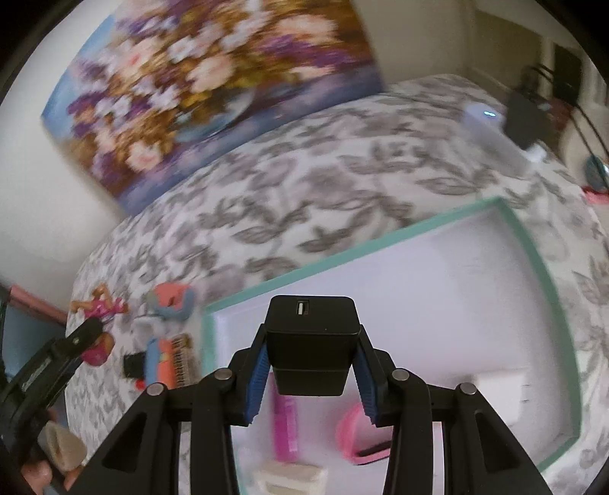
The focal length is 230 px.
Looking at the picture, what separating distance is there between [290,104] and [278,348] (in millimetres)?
363

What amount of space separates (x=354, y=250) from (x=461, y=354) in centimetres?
11.7

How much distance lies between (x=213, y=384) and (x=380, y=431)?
5.39 inches

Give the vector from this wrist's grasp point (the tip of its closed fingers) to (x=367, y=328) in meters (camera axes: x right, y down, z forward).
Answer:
(0.044, 0.010, 0.044)

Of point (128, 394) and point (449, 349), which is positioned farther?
point (128, 394)

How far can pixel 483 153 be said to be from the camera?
0.632 feet

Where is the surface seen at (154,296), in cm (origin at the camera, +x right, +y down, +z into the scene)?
(-20.5, 3.8, 26.1)

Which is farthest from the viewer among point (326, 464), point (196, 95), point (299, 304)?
point (196, 95)

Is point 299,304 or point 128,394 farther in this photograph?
point 128,394

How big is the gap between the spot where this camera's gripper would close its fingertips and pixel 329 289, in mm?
71

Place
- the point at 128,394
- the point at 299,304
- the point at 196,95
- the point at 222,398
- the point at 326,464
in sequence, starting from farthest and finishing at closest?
the point at 196,95, the point at 128,394, the point at 326,464, the point at 299,304, the point at 222,398

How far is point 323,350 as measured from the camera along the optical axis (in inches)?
3.85

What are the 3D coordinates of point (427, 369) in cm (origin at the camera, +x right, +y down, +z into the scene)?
(8.7, 7.5, 14.4)

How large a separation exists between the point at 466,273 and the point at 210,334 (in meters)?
0.23

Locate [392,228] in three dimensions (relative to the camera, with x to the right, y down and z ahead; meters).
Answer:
(0.076, -0.036, 0.201)

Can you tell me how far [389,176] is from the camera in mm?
224

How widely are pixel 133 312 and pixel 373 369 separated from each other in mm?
379

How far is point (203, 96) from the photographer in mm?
268

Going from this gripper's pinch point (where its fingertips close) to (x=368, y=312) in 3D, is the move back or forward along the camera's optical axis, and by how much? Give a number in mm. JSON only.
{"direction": "forward", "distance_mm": 48}

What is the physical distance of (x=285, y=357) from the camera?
0.10 m

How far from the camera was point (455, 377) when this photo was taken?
0.13 meters

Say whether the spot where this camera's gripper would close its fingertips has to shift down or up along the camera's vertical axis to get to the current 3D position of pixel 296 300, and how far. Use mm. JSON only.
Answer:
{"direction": "up", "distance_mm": 21}

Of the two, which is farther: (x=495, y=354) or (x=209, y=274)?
(x=209, y=274)

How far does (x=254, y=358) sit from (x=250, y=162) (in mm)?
310

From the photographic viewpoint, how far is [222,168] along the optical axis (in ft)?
1.13

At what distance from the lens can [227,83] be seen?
0.853 feet

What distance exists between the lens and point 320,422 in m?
0.15
